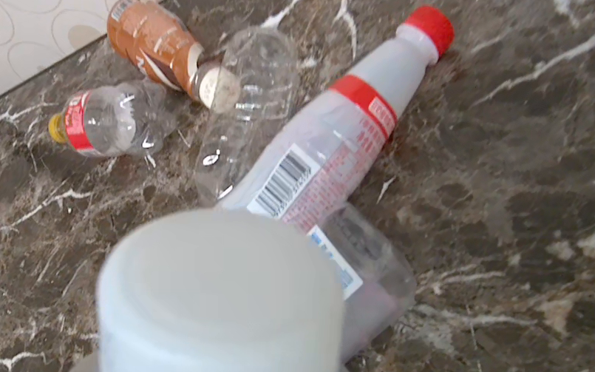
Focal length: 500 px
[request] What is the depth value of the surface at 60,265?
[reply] I'd estimate 46.5 cm.
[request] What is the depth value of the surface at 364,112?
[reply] I'd estimate 29.8 cm.
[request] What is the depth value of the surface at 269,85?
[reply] I'd estimate 36.0 cm.
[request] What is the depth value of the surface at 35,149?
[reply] I'd estimate 58.6 cm.
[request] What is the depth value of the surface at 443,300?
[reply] I'd estimate 27.5 cm.
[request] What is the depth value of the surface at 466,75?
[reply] I'd estimate 32.3 cm.
